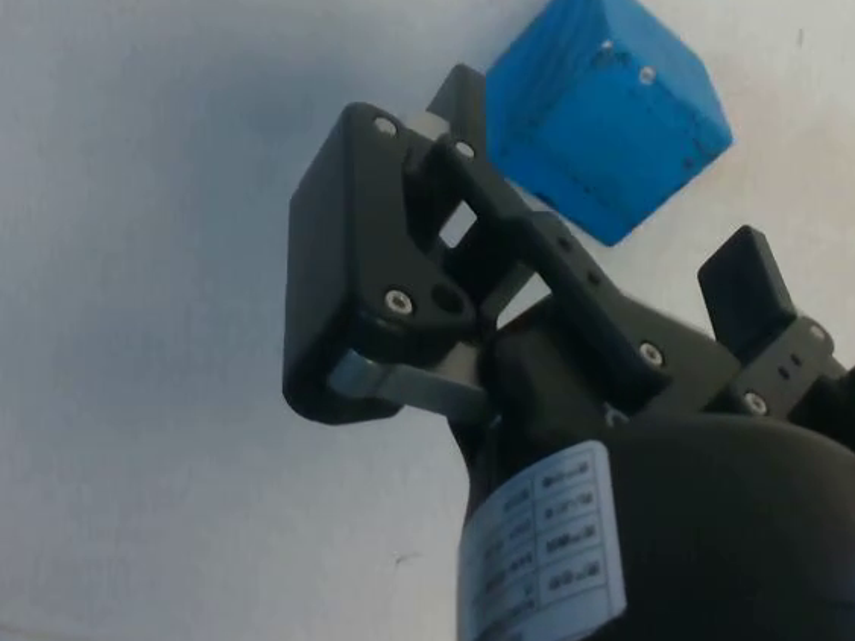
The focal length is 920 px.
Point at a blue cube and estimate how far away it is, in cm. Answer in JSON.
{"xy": [605, 117], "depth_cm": 24.6}
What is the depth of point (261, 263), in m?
0.34
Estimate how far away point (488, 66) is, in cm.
29.2
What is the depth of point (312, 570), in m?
0.48
